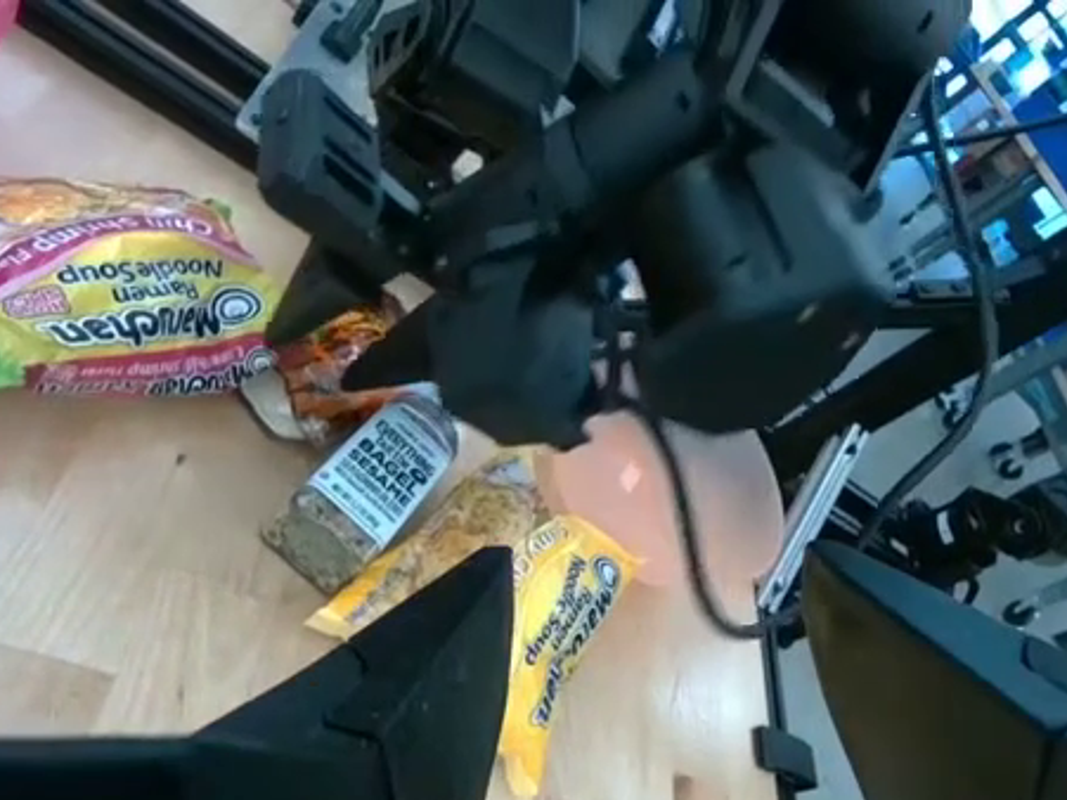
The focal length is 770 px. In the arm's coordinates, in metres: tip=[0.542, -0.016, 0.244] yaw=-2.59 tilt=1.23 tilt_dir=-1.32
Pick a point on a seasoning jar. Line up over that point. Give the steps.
Seasoning jar: at (365, 484)
Where the gripper would land: below the image
Offset right in the image ≈ 0.023 m
Offset up in the image ≈ 0.150 m
Image right, in the arm's axes = (cos(yaw), sin(yaw)) = (cos(-2.59), sin(-2.59)) = (-0.852, -0.524)
Image up, in the arm's axes = (-sin(yaw), cos(yaw)) = (0.524, -0.852)
Move = offset right × image right + offset up × image up = 0.023 × (-0.852, -0.524) + 0.150 × (0.524, -0.852) = (0.059, -0.140) m
Goal = tip + move = (0.542, -0.016) + (0.059, -0.140) = (0.601, -0.156) m
Length of the move = √(0.059² + (-0.140)²) = 0.152 m
Lined up already (within 0.02 m)? 0.152 ≥ 0.02, so no
